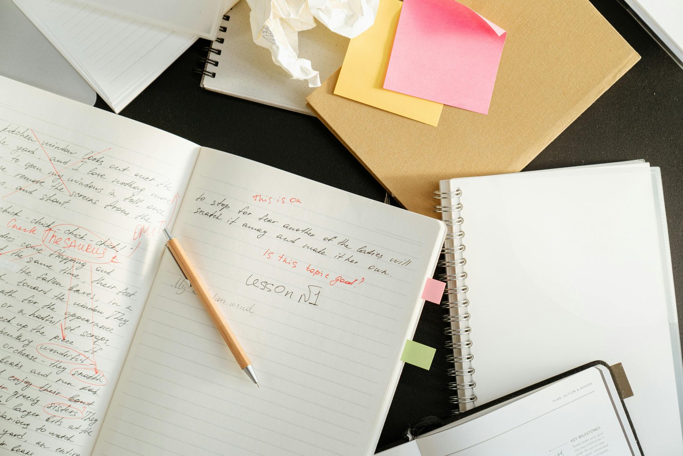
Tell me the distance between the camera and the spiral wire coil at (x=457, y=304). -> about 48.3 centimeters
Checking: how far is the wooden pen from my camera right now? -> about 43.2 centimeters
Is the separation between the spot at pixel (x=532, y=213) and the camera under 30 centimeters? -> nope
